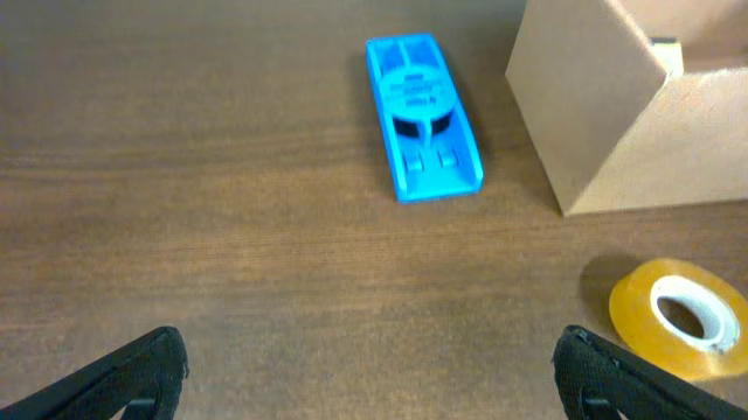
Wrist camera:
Say whether the arm needs to shift left or right to align with the box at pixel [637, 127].
Right.
The box: still ahead of the fingertips after they advance 0.2 metres in the direction they face? Yes or no?
No.
